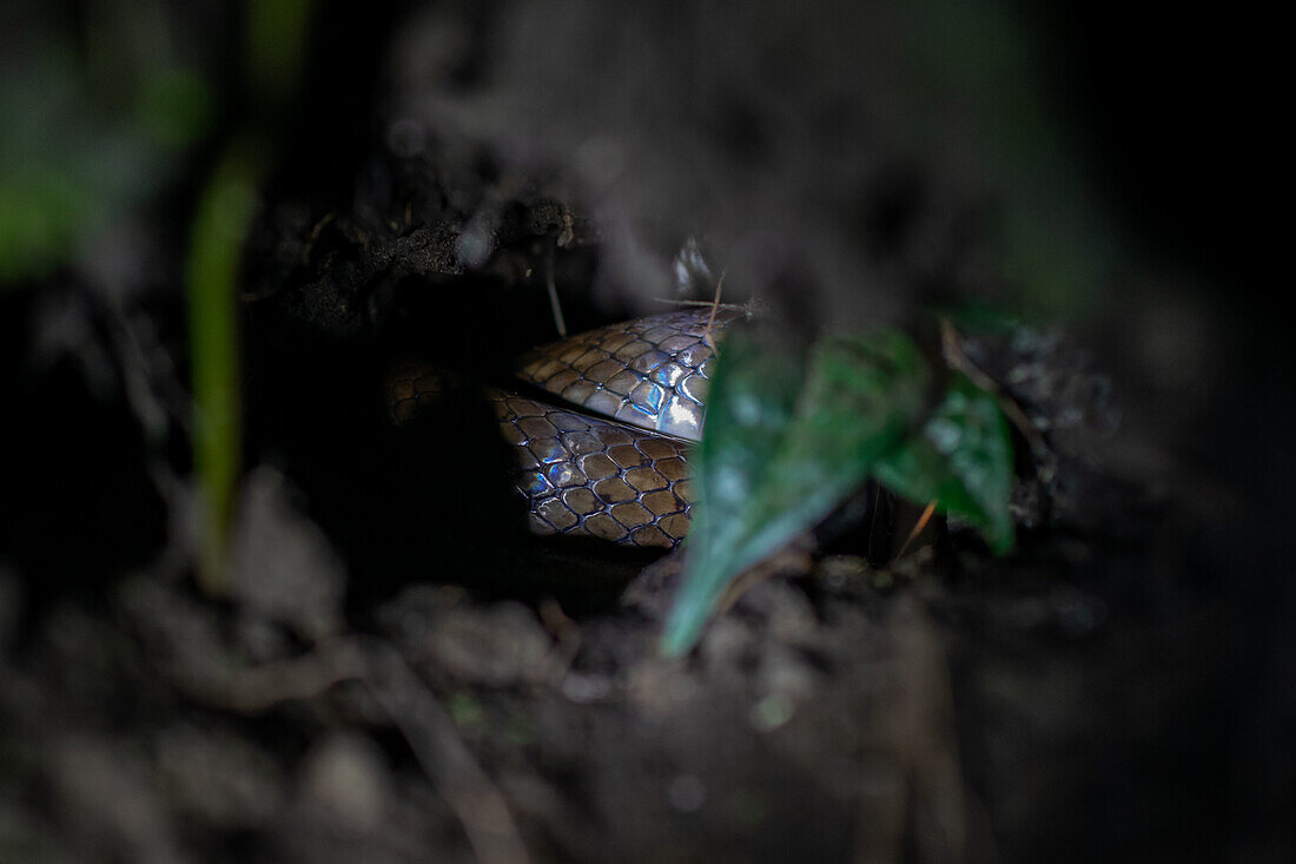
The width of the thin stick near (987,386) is 0.003 metres.
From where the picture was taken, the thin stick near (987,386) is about 0.214 metres away.
